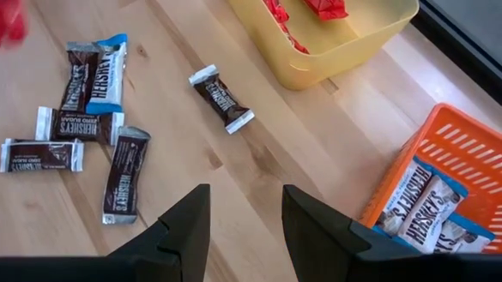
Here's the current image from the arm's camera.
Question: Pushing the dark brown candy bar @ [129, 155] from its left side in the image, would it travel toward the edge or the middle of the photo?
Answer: The middle

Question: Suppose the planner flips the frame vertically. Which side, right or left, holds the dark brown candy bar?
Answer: Left

